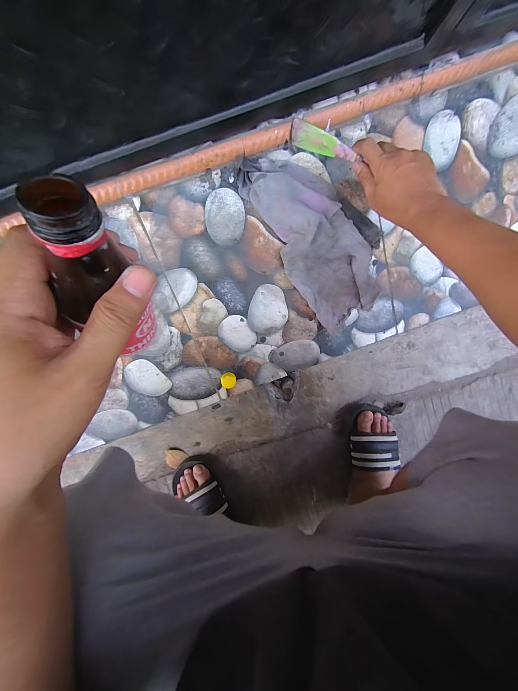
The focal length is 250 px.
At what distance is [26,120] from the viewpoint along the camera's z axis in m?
0.263

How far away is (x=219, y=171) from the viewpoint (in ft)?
1.335

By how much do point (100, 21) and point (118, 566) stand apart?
1.547ft

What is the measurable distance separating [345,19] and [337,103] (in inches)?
4.79

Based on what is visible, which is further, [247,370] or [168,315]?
[247,370]

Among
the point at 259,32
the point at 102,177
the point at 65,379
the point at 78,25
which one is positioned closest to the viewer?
the point at 65,379

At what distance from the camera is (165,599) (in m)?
0.244

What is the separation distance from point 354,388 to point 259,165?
0.466 metres

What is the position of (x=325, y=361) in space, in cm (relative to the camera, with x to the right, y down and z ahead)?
(14.2, 3.4, 53.6)

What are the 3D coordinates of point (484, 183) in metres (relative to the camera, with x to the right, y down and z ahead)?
(0.420, -0.302, 0.471)

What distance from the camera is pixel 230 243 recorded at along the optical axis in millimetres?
439

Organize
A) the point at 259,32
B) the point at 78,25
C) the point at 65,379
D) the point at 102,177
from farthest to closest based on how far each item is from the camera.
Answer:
the point at 102,177, the point at 259,32, the point at 78,25, the point at 65,379

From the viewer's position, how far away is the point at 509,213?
0.497 m

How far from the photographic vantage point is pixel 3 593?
0.139 metres

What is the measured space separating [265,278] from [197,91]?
0.844 ft

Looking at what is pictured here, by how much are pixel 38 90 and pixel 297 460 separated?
0.699 m

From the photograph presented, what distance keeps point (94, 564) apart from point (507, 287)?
0.475 m

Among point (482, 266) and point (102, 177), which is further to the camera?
point (102, 177)

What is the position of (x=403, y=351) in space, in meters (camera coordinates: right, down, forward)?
(0.317, 0.014, 0.554)

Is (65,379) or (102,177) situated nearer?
(65,379)

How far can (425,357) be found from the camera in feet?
1.852

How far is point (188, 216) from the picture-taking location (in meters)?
0.419

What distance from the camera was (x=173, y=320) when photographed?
1.525 feet
